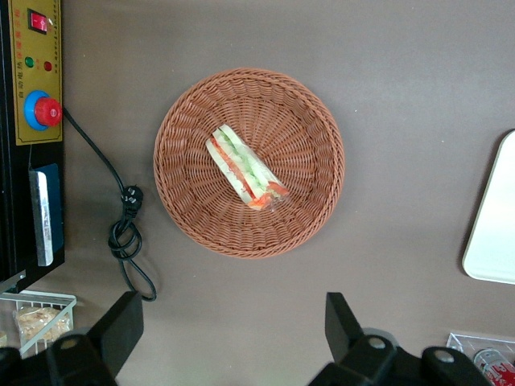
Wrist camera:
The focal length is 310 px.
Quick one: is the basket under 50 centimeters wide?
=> Yes.
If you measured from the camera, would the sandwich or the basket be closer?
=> The sandwich.
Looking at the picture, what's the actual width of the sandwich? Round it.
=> About 5 centimeters.
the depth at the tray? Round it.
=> About 54 centimeters.
